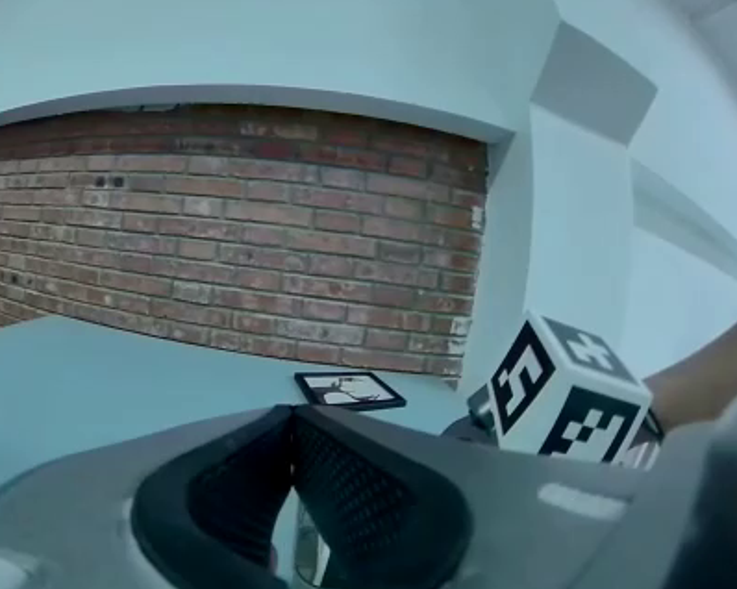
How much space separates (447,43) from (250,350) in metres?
0.971

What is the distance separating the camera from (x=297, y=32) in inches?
19.40

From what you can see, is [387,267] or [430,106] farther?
[387,267]

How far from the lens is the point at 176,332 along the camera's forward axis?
653 millimetres

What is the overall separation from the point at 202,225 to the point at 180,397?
445 mm

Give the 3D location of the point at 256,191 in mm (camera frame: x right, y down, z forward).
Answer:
(-282, -269, 653)

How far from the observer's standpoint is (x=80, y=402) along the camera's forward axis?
0.963 ft

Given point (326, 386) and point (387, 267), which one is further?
point (387, 267)

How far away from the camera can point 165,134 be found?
569 mm

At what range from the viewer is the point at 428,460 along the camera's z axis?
0.075 meters

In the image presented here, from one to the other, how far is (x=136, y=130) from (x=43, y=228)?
0.468 m

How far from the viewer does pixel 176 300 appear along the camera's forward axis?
642mm

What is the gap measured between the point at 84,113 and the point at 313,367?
3.543 ft

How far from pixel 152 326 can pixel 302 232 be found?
508 millimetres

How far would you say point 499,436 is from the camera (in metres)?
0.156

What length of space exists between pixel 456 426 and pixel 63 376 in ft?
2.113

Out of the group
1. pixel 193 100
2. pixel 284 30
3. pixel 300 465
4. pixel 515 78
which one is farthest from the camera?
pixel 515 78

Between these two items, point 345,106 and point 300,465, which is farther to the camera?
point 345,106

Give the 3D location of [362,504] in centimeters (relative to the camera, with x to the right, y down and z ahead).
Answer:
(0.1, 6.2, 7.5)

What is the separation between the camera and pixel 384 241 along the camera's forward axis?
743 millimetres

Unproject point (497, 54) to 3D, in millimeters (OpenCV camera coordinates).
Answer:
(390, -631, 612)

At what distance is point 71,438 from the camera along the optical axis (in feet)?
0.741

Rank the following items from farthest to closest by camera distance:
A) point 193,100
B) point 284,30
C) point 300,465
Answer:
point 193,100 > point 284,30 > point 300,465
